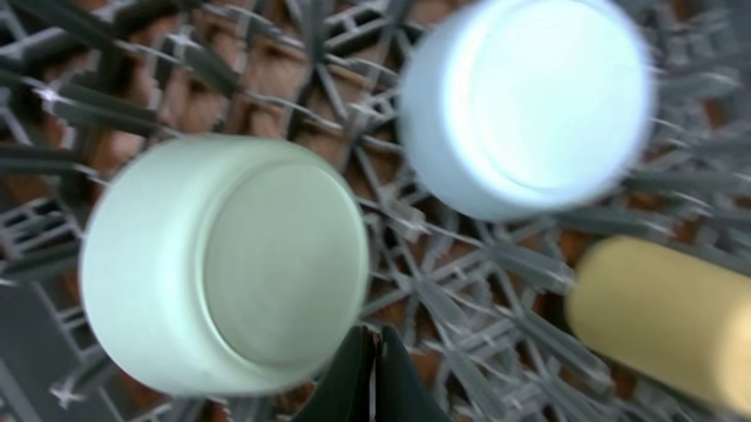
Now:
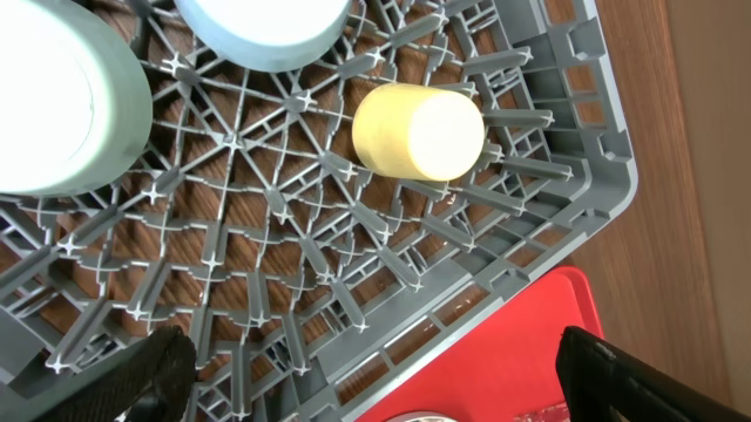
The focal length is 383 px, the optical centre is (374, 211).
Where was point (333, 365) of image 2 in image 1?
out of view
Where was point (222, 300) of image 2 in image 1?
out of view
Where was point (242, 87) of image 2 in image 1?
[445, 229]
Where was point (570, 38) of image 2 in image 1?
out of view
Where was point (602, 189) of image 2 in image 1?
out of view
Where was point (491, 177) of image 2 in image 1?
hidden
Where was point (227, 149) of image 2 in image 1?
[409, 296]
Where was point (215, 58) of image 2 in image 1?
[414, 190]
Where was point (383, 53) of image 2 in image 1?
[604, 195]
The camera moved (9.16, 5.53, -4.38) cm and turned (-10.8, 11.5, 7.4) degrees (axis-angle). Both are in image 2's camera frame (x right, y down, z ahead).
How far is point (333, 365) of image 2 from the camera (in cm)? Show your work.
Match in image 1: out of view, so can't triangulate
Estimated depth ≈ 33.5 cm
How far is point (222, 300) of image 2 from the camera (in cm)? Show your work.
Match in image 1: out of view, so can't triangulate
Estimated depth ≈ 33.0 cm
